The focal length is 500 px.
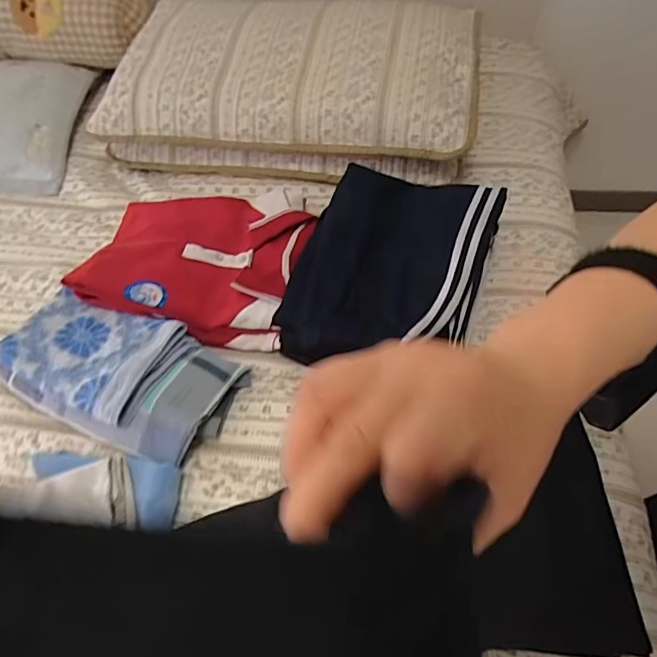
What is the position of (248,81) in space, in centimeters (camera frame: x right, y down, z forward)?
(-13.7, -42.4, 87.7)

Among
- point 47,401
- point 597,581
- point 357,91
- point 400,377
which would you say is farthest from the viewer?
point 357,91

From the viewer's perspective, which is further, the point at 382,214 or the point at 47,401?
the point at 382,214

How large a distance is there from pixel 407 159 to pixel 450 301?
1.183 feet

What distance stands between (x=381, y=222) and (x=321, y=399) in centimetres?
59.4

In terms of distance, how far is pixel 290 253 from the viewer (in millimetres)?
777

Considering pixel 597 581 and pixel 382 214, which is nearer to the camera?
pixel 597 581

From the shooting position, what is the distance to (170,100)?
2.906 feet

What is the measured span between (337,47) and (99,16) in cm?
51.5

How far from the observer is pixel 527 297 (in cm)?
75.9

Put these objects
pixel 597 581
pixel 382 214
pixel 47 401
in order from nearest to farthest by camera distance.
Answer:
pixel 597 581, pixel 47 401, pixel 382 214

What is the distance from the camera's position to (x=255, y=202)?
876 millimetres

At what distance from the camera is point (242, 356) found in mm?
719

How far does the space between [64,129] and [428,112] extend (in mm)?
722

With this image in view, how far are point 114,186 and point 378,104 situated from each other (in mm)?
516

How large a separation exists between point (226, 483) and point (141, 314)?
0.899 feet

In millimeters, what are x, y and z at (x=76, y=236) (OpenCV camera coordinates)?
(-451, -163, 893)

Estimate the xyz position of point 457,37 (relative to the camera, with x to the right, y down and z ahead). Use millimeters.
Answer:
(227, -512, 914)

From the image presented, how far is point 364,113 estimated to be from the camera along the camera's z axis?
0.83m

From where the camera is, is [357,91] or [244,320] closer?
[244,320]

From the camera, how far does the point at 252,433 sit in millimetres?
639

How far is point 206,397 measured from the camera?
0.64 metres

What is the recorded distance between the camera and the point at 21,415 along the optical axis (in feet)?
2.21
